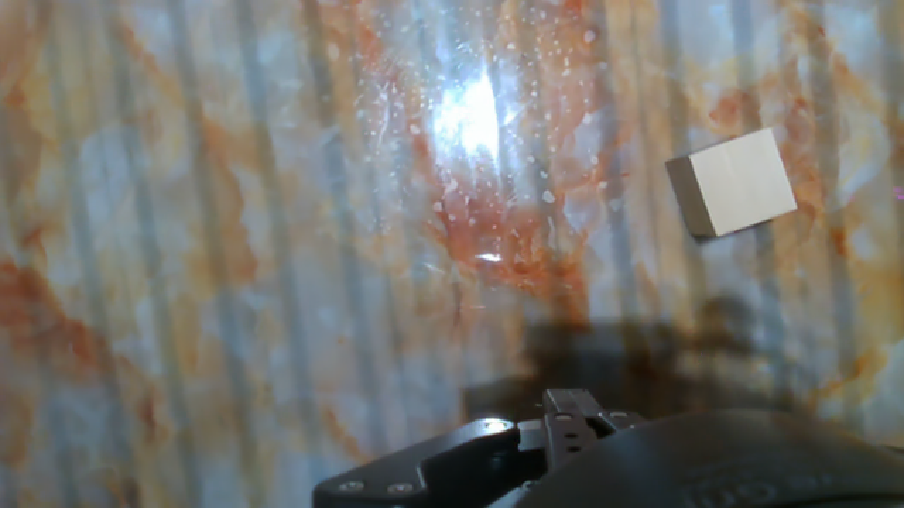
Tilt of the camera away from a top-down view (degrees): 6
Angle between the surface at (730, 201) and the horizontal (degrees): 1
